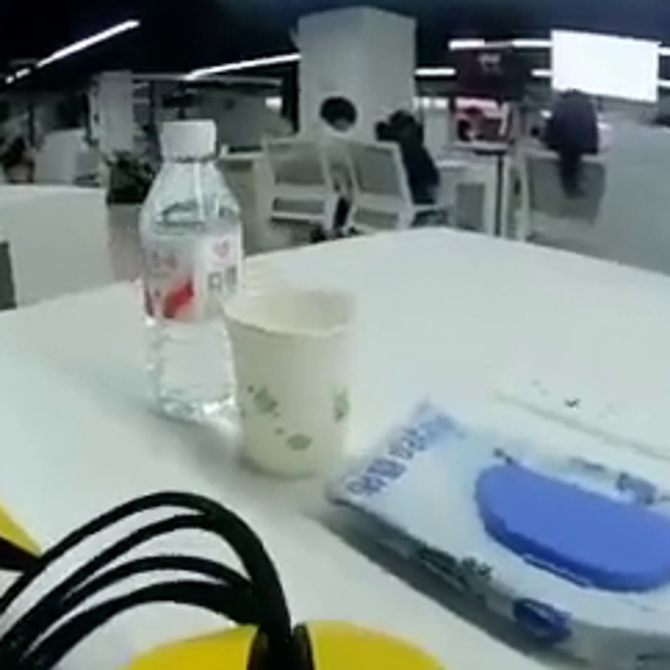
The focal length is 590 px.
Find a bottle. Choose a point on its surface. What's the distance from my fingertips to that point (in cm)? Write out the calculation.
Where the fingertips would meet: pixel (320, 606), depth ≈ 12.8 cm
Bottle: pixel (192, 222), depth ≈ 31.3 cm
Ahead = object depth - fingertip depth = 31.3 - 12.8 = 18.5 cm
Right of the fingertips ≈ -5.4 cm
Down from the fingertips ≈ -13.3 cm
Distance = √(ahead² + right² + down²) = √(18.5² + (-5.4)² + (-13.3)²) = 23.4 cm
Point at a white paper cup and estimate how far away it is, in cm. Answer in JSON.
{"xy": [289, 333], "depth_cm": 25.9}
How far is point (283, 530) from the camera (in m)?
0.258
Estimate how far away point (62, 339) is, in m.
0.502
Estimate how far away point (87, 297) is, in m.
0.625
